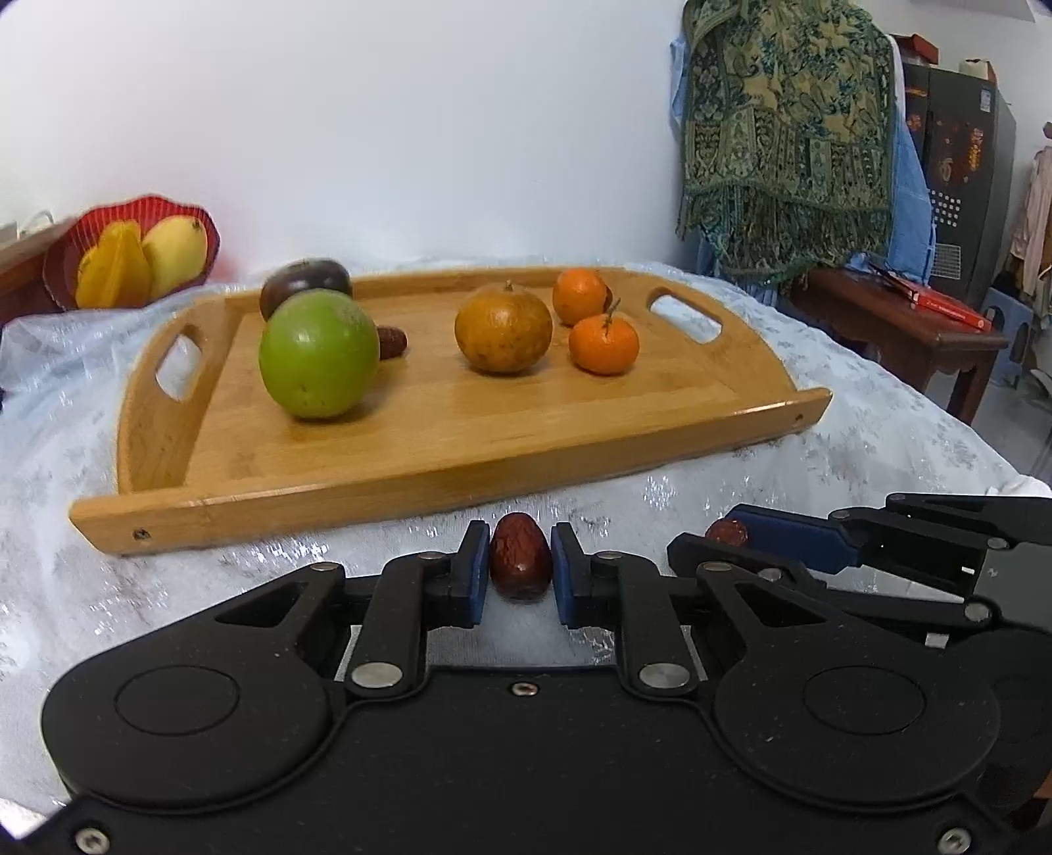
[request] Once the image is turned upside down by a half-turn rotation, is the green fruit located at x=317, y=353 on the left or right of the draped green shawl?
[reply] right
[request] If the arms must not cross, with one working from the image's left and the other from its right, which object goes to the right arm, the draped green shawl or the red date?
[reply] the draped green shawl
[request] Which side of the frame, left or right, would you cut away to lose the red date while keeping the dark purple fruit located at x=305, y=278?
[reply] right
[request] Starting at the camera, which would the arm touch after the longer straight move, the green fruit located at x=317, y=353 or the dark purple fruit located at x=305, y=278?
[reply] the dark purple fruit
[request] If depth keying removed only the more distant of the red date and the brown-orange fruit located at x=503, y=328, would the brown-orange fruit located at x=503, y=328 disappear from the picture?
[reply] yes
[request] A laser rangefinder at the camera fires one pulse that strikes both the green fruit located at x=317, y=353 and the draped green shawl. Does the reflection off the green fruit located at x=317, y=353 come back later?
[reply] no
